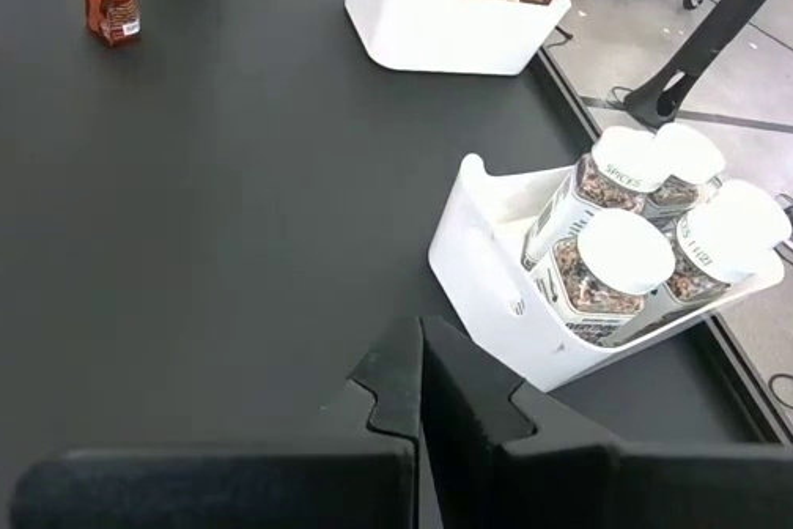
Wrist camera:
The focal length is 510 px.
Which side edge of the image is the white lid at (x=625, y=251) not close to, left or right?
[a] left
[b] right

a

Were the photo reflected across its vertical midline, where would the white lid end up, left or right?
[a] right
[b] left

b

